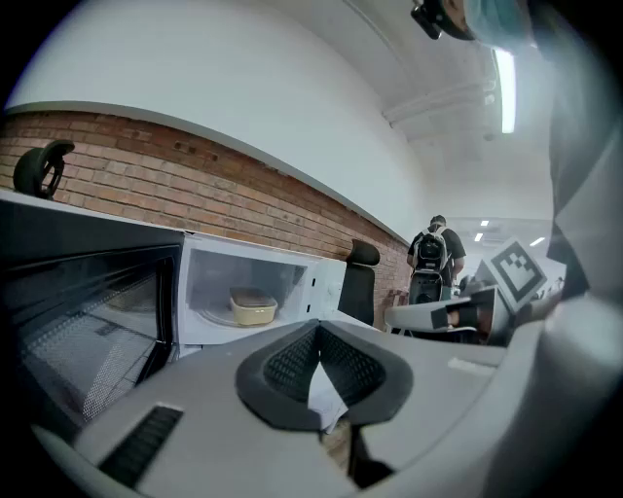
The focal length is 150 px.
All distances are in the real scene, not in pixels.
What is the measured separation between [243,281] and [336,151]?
94.0 cm

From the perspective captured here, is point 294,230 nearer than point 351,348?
No

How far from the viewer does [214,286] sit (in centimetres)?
48.3

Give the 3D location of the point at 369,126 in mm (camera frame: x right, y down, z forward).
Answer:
(539, -1167, 1116)

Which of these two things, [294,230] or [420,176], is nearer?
[294,230]

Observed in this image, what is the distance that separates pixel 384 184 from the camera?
4.147ft

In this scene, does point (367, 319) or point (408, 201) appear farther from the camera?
point (408, 201)

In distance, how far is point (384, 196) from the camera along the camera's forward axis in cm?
127.3

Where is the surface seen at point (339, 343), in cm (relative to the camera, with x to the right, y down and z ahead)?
(1.6, 5.8, 7.9)

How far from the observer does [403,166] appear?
160.0 centimetres

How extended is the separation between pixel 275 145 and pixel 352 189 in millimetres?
597

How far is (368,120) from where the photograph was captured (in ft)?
3.65

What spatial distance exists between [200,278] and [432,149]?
3239mm

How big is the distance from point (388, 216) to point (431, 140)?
5.787 feet

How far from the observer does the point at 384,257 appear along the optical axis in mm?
1659

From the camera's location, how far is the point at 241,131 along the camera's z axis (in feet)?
1.68

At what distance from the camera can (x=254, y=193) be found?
719 mm

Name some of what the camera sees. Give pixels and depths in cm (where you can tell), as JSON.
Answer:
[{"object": "container", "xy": [253, 307], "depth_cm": 32.8}, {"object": "open door", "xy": [88, 311]}, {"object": "backpack", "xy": [430, 256]}]
